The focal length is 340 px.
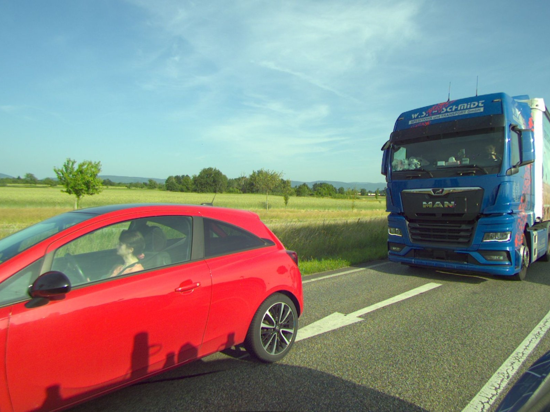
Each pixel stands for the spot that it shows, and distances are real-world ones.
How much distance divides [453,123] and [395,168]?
1443 mm

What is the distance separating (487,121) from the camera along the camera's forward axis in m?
6.67

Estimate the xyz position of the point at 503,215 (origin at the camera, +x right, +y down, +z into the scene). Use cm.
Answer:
(417, 17, 639)

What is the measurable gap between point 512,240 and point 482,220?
57cm

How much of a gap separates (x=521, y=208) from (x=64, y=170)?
26.8 metres

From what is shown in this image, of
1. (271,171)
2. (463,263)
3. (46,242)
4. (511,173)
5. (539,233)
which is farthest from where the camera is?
(271,171)

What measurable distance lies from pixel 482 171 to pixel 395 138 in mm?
1906

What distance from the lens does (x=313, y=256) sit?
34.5ft

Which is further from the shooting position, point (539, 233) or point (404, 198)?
point (539, 233)

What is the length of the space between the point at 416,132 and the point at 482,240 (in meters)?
2.55

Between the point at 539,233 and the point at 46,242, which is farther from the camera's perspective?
the point at 539,233

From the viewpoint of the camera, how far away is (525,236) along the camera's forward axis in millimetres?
6869

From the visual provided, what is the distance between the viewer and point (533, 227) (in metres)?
8.07

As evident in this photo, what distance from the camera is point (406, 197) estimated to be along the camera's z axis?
7518mm

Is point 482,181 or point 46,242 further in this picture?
point 482,181

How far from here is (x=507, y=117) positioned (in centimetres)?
649

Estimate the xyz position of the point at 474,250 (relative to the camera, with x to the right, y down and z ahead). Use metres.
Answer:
(3.78, 0.82, 6.63)

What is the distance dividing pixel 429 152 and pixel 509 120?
218 cm

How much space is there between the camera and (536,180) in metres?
8.26

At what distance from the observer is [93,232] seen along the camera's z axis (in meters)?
2.27

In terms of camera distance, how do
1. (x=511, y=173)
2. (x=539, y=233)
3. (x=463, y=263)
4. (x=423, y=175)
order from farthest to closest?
(x=539, y=233), (x=423, y=175), (x=463, y=263), (x=511, y=173)

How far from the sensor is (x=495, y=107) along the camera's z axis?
21.9ft

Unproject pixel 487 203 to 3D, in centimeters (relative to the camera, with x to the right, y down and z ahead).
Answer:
(395, -4, 650)
